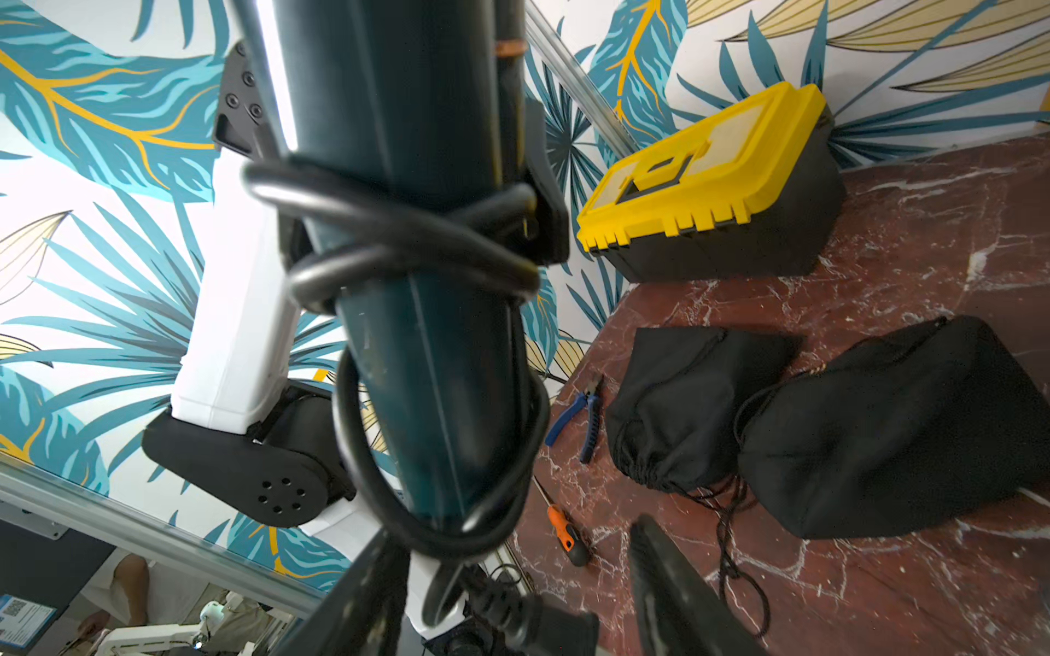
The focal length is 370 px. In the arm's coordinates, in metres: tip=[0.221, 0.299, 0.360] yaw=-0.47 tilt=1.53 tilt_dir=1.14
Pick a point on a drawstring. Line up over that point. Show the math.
Drawstring: pixel (745, 504)
Where the gripper would land: below the image
Error right in the image: about -0.004 m
Error up in the image: about 0.190 m
Image right, in the arm's axes = (cos(yaw), sin(yaw)) = (cos(-0.47), sin(-0.47)) = (0.892, -0.453)
Image up, in the arm's axes = (-sin(yaw), cos(yaw)) = (0.453, 0.892)
Move = error right * image right + error up * image up = -0.004 * (0.892, -0.453) + 0.190 * (0.453, 0.892) = (0.083, 0.171) m
New position = tip + move = (0.221, 0.299) + (0.083, 0.171) = (0.304, 0.470) m
Distance to move = sqrt(0.083^2 + 0.171^2) = 0.190 m
Lined up to begin with (within 0.02 m)? 0.190 >= 0.02, so no
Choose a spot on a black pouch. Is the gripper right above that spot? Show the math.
Black pouch: pixel (909, 433)
Where the gripper would land: below the image
Error right in the image: about 0.124 m
Error up in the image: about 0.121 m
Image right, in the arm's axes = (cos(yaw), sin(yaw)) = (cos(-0.47), sin(-0.47)) = (0.892, -0.453)
Image up, in the arm's axes = (-sin(yaw), cos(yaw)) = (0.453, 0.892)
Move = error right * image right + error up * image up = 0.124 * (0.892, -0.453) + 0.121 * (0.453, 0.892) = (0.165, 0.052) m
New position = tip + move = (0.221, 0.299) + (0.165, 0.052) = (0.386, 0.351) m
Distance to move = sqrt(0.165^2 + 0.052^2) = 0.173 m
Lined up (within 0.02 m)? 0.173 >= 0.02, so no
